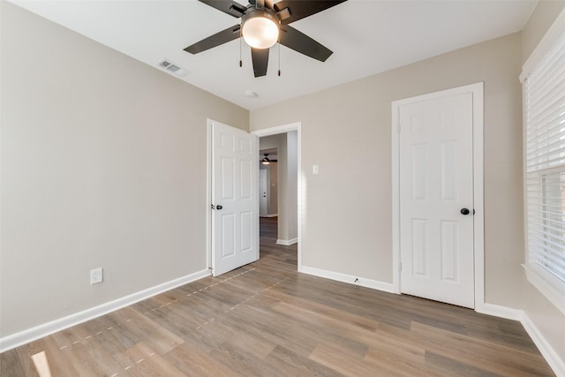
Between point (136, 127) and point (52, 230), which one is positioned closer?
point (52, 230)

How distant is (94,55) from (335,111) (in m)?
2.49

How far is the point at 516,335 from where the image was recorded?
1.76 m

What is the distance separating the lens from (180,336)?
1.79 metres

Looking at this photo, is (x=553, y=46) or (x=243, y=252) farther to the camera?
(x=243, y=252)

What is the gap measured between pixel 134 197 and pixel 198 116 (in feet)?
4.07

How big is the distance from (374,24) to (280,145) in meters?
3.33

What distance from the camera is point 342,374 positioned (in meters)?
1.42

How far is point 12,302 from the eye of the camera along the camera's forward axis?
1675mm

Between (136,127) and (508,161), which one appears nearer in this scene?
(508,161)

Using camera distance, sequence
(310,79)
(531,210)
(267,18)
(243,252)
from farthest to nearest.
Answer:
(243,252)
(310,79)
(531,210)
(267,18)

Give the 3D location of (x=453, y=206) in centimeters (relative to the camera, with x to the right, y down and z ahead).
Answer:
(162, 17, 221)

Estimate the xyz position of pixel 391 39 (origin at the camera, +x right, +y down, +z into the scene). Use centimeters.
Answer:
(95, -130, 204)

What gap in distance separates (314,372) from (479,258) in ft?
5.83

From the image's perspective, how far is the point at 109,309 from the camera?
2150mm

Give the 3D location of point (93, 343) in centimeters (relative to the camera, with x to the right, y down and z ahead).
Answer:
(-140, 115, 173)

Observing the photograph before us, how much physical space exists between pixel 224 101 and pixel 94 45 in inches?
59.5

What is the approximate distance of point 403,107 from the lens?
97.6 inches

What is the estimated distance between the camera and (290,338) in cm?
176

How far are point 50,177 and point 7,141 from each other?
1.09 feet

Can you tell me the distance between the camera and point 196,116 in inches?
116

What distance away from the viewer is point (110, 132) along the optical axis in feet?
7.16

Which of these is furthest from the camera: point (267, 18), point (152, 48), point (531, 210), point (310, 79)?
point (310, 79)
